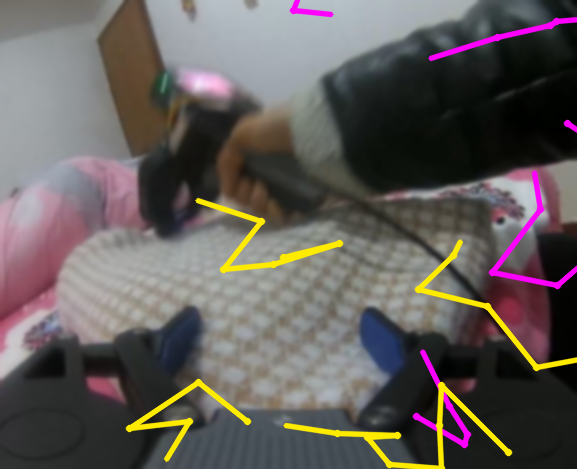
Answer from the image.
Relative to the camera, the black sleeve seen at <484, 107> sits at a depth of 16.3 centimetres.
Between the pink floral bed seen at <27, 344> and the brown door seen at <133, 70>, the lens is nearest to the pink floral bed.
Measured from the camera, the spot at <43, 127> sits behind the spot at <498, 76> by 198.4 centimetres.
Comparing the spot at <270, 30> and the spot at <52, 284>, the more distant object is the spot at <270, 30>.
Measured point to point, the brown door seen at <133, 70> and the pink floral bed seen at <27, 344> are 251.8 centimetres apart.
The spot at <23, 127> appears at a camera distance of 199.6 centimetres.
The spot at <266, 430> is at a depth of 5.7 centimetres.
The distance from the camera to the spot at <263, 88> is 166.2 centimetres.
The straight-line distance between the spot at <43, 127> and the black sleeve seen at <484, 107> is 299.3 centimetres.
